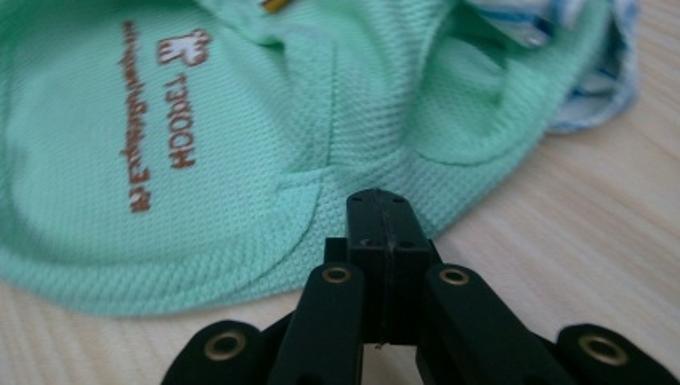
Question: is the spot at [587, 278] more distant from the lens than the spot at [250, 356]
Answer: Yes.

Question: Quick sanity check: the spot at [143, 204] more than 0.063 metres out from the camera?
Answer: Yes.

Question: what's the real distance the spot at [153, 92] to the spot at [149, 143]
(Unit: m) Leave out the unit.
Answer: 0.029

